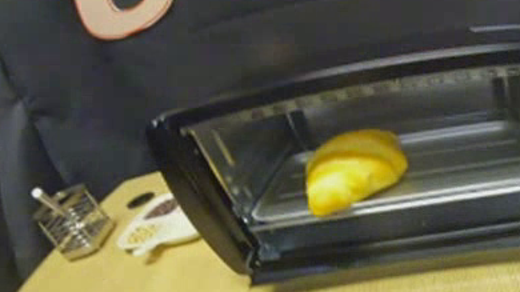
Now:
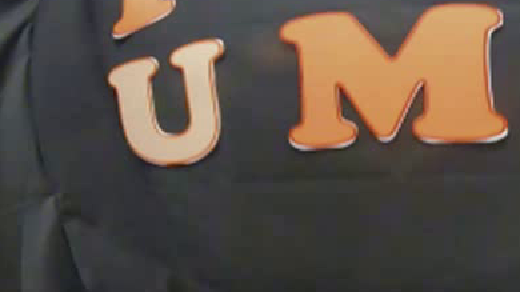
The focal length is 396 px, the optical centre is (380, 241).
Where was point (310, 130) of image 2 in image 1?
out of view
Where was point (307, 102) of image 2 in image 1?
out of view
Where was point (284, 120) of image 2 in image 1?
out of view
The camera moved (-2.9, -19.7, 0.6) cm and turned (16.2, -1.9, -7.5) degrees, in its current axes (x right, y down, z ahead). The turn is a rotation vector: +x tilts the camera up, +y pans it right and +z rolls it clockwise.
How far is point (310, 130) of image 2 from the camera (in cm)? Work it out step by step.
Same point in image 1: out of view, so can't triangulate
Depth: about 81.8 cm
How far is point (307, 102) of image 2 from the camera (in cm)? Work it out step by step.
Same point in image 1: out of view, so can't triangulate
Depth: about 79.5 cm
